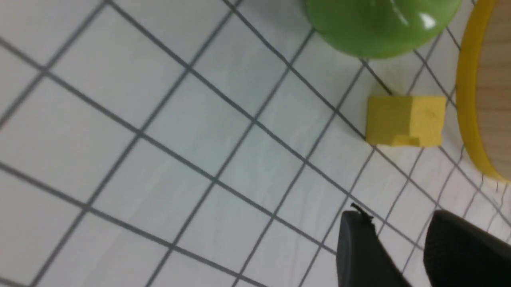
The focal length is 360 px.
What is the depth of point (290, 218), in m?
0.22
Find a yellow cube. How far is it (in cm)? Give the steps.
Location: (405, 118)
Edge pixels: (406, 96), (406, 145)
Apparent size = 145 − 96 = 49 px
Real size ≈ 3.1 cm
Distance = focal length × real size ÷ apparent size = 360 × 3.1 ÷ 49 = 22.8 cm
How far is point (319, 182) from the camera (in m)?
0.23
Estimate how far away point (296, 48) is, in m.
0.21
